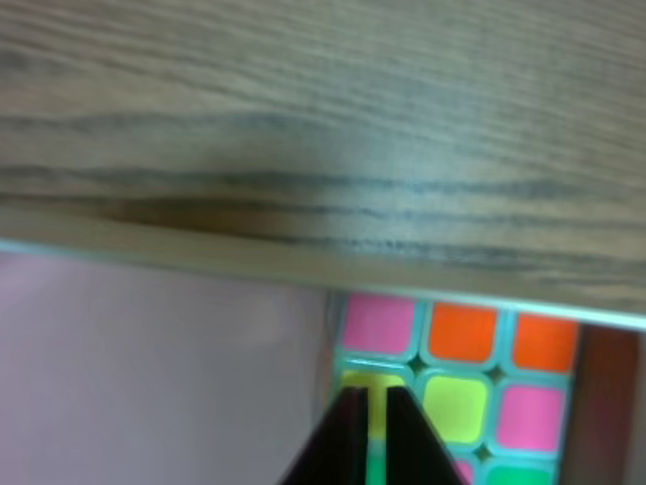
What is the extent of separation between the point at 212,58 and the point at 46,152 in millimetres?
59

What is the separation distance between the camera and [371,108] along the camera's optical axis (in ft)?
0.532

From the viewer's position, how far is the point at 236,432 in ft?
0.535

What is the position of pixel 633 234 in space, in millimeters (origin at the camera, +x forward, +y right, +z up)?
(167, 111, 3)

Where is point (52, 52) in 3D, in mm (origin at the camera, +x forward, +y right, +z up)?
(158, -83, 59)

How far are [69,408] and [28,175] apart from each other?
0.073m

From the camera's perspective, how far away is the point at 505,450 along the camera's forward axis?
0.103 metres

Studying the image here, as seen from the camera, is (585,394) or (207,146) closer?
(585,394)

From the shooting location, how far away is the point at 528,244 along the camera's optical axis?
0.544 ft

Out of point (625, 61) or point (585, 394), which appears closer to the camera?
point (585, 394)

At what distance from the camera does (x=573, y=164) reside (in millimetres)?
165

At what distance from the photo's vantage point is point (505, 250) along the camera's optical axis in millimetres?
166

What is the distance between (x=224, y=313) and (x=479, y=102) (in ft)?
0.362

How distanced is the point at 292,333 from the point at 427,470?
4.07 inches

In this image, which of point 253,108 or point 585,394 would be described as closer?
point 585,394

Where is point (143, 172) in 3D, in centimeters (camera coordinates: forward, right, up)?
(16.1, -5.6, 2.2)

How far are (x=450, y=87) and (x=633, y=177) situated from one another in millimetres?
74

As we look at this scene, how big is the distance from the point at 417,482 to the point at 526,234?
12.5 centimetres

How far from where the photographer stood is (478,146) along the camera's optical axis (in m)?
0.164

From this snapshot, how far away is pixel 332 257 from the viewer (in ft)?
0.531

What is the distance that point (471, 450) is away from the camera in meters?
0.103
